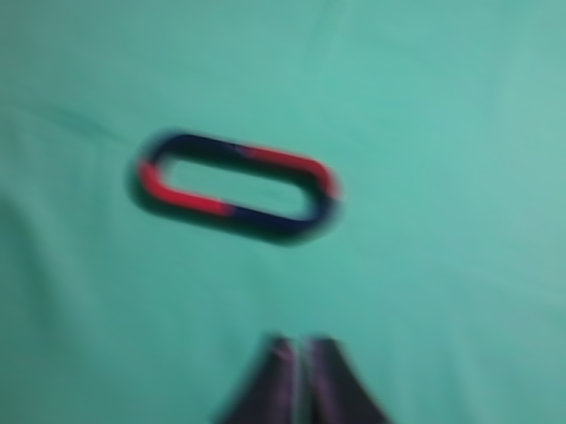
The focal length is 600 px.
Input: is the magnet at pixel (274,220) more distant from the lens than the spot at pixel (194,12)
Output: no
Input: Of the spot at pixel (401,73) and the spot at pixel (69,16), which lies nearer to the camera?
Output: the spot at pixel (401,73)
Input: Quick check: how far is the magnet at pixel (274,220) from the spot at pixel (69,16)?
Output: roughly 30.6 cm
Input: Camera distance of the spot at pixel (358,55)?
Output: roughly 51.7 cm
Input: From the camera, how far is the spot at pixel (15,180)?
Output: roughly 54.2 cm
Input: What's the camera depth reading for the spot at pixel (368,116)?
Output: roughly 49.9 cm
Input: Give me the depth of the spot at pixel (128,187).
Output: roughly 52.0 cm
